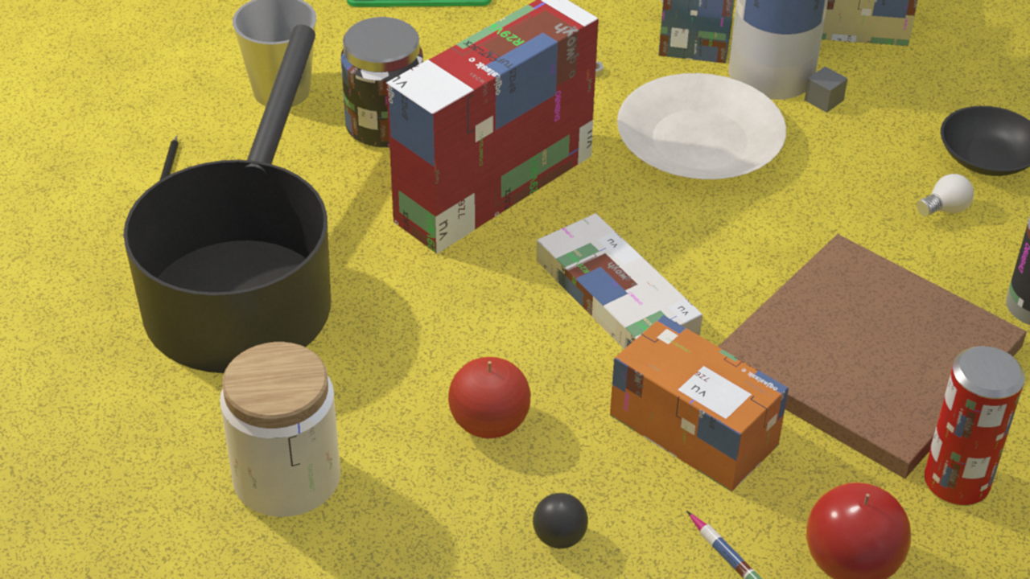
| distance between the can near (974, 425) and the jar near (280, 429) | 0.52 metres |
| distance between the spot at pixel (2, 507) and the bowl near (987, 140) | 0.98 metres |
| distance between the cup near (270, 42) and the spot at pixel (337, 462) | 0.55 metres |
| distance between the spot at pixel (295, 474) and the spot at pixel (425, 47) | 0.63 metres |
